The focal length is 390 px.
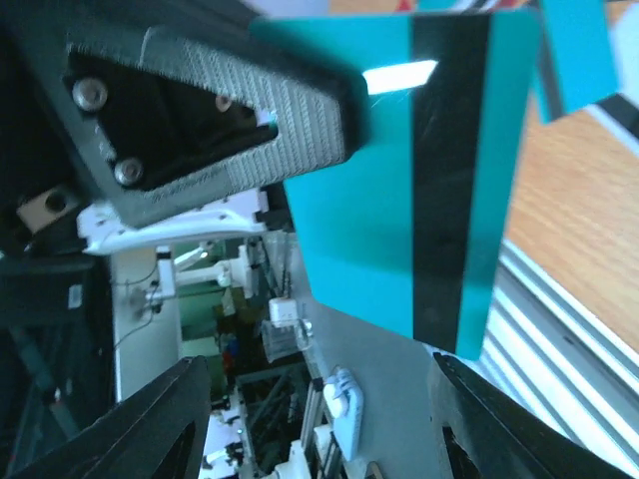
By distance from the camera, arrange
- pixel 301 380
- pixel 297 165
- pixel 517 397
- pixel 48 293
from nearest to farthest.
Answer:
pixel 297 165
pixel 517 397
pixel 48 293
pixel 301 380

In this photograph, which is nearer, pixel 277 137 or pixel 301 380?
pixel 277 137

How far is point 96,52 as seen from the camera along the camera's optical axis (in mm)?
80

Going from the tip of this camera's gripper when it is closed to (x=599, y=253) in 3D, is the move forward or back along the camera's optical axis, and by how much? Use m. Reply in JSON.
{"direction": "forward", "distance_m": 0.143}

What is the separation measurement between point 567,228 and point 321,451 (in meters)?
0.72

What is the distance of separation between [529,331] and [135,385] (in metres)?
0.85

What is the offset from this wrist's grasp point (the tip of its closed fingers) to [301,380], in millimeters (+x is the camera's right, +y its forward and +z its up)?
(-139, 3388, -1247)

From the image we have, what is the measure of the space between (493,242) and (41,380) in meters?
5.89

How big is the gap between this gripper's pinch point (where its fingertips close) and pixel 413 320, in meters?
0.03

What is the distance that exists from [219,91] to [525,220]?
10.75 inches

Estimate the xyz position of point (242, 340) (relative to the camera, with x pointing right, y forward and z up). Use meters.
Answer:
(-0.736, 3.878, -1.029)

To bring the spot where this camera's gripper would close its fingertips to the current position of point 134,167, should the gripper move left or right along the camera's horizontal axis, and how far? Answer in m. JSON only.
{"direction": "left", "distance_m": 0.049}

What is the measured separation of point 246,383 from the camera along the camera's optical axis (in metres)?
3.40

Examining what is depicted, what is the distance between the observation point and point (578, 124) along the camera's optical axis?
0.790ft

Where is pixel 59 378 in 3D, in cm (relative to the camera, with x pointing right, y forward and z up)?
(-315.5, 476.3, -174.3)

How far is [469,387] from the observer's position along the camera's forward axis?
0.07m

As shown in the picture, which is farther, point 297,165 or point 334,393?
point 334,393

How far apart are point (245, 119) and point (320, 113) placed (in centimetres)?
6.1

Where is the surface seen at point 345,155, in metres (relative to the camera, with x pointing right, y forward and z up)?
(0.006, 0.078, 0.016)

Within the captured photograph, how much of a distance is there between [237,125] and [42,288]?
899mm

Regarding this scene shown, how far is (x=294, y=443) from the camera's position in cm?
100.6

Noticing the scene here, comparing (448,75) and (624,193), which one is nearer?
(448,75)

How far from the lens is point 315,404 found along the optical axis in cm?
81.3

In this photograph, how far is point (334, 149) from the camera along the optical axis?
78mm

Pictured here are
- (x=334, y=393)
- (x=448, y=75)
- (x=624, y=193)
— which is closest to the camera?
(x=448, y=75)

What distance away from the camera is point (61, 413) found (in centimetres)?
468.5

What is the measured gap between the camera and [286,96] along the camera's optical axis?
0.244 feet
